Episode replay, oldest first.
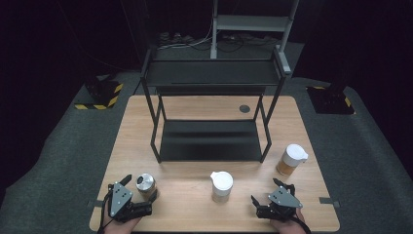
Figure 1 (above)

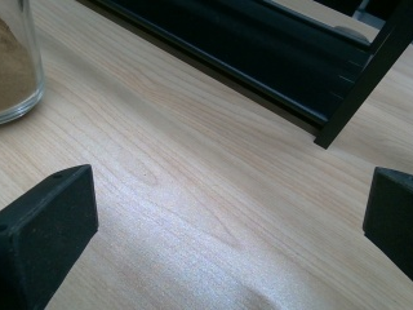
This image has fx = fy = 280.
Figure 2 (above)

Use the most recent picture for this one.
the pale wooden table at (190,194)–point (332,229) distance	7.4 centimeters.
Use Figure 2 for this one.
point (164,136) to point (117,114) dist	3.1 centimeters.
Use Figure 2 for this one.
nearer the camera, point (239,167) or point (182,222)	Point (182,222).
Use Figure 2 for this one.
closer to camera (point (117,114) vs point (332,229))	Point (332,229).
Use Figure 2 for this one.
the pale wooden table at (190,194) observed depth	13.6 centimeters.
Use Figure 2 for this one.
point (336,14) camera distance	42.8 centimeters.
